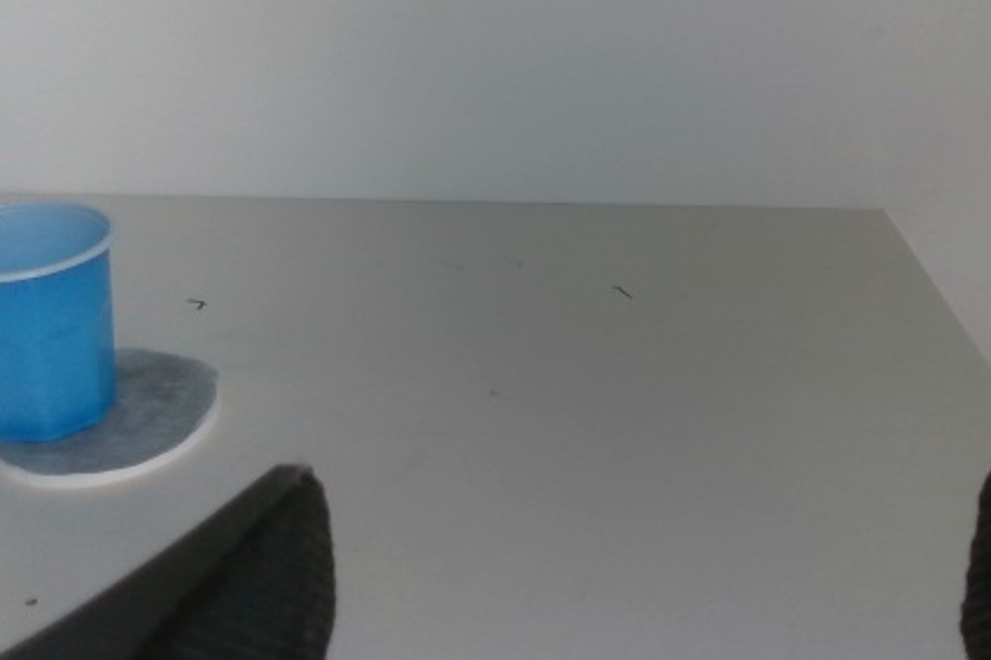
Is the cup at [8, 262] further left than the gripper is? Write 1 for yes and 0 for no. 1
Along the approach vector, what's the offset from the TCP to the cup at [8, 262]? 27.6 cm
